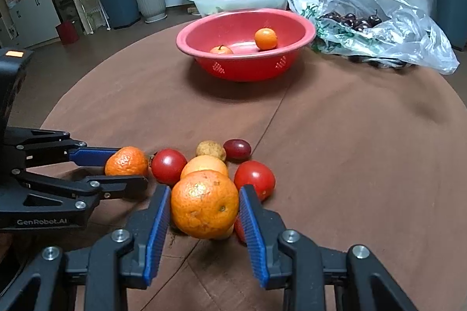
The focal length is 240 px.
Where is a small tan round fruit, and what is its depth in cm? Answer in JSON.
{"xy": [208, 147], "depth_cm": 20.6}
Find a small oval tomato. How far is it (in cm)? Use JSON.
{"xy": [252, 172], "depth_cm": 17.4}
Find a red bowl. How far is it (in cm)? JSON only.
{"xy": [234, 29], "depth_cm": 38.5}
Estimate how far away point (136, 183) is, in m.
0.188
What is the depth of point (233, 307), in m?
0.126
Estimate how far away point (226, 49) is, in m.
0.328
